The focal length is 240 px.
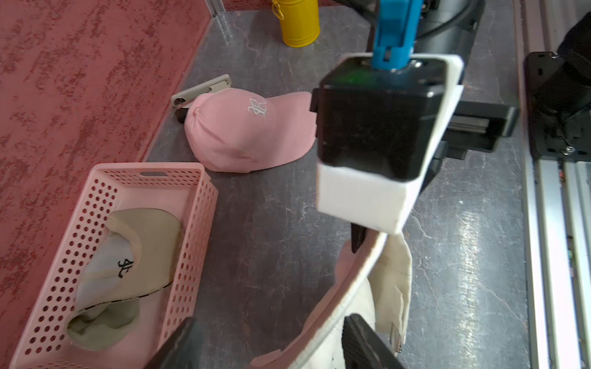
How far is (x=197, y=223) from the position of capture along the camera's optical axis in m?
0.406

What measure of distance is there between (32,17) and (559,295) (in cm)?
83.1

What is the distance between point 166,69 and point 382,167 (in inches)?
27.68

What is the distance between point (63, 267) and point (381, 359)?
551 mm

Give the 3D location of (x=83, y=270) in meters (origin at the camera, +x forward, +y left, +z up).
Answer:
(0.428, 0.405, -0.154)

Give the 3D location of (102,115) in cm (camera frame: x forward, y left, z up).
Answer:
(46.7, 39.6, 13.3)

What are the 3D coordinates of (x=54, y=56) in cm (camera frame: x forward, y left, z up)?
(37.6, 40.4, 20.2)

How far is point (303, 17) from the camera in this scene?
544 mm

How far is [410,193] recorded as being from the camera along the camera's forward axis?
0.080 meters

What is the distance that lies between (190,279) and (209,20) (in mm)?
719

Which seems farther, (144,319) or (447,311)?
(144,319)

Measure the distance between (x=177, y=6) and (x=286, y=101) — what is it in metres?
0.420

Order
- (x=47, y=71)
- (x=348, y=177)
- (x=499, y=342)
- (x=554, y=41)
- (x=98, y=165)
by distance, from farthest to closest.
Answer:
(x=554, y=41)
(x=98, y=165)
(x=47, y=71)
(x=499, y=342)
(x=348, y=177)

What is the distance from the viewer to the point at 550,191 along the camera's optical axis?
0.398m

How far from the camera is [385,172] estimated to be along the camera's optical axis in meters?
0.079

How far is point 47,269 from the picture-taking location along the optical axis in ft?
1.331

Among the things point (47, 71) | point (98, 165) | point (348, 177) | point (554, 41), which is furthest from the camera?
point (554, 41)

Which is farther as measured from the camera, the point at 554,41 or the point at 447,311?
the point at 554,41

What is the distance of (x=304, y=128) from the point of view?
1.554 feet

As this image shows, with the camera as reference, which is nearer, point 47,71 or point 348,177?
point 348,177

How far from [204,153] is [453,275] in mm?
438

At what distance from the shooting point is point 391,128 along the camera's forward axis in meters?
0.074

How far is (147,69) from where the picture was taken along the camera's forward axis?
1.823 ft
